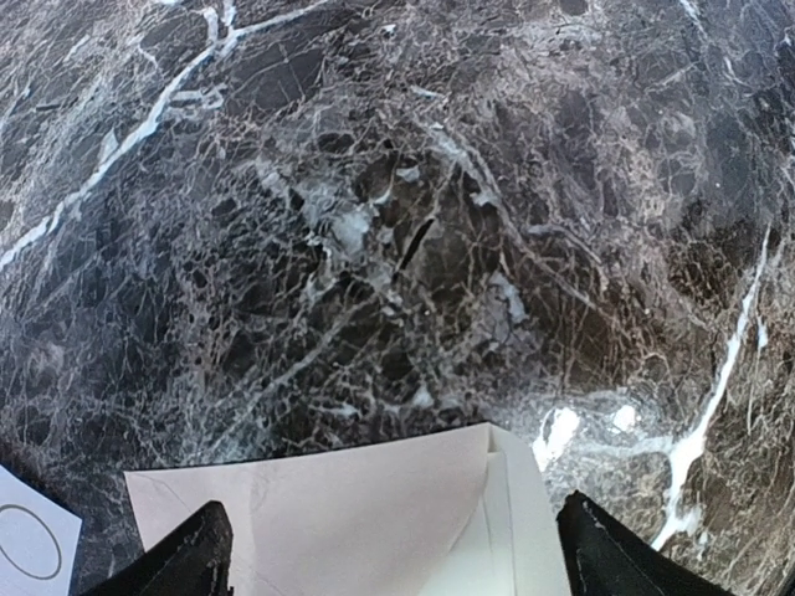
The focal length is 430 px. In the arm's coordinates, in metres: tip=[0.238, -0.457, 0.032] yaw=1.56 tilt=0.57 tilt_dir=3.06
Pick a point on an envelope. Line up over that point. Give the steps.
Envelope: pixel (440, 514)
Spot straight below the gripper: (394, 503)
Offset right in the picture ≈ 0.013 m
Offset up in the picture ≈ -0.004 m
Picture right, in the arm's axes = (cos(yaw), sin(yaw)) = (cos(1.56), sin(1.56)) = (0.011, 1.000)
Picture up, in the arm's axes = (-sin(yaw), cos(yaw)) = (-1.000, 0.011)
Move = offset right * picture right + offset up * picture up = 0.013 * (0.011, 1.000) + (-0.004) * (-1.000, 0.011) = (0.004, 0.013) m
Target = tip + move = (0.238, -0.457) + (0.004, 0.013) = (0.242, -0.444) m
Length of the move = sqrt(0.004^2 + 0.013^2) = 0.014 m
Lined up before the move (within 0.02 m)? 0.014 < 0.02, so yes
